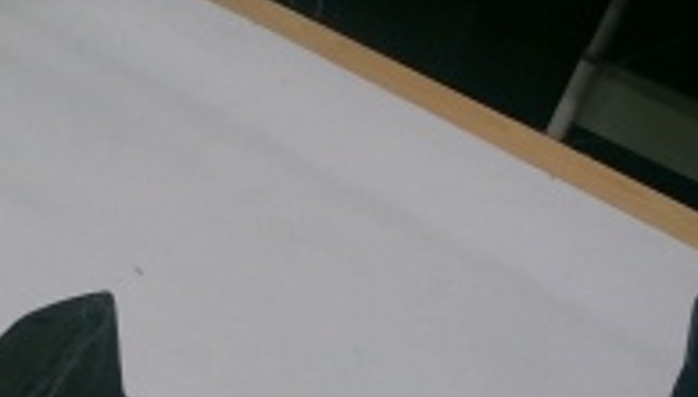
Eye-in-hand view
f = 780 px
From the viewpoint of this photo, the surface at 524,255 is 0.337 m away.
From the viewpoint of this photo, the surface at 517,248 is 0.340 m away.
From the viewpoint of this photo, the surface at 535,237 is 0.352 m away.
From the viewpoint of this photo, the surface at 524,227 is 0.357 m away.
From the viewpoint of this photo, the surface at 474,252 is 0.328 m away.
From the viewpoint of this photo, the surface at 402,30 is 1.861 m away.
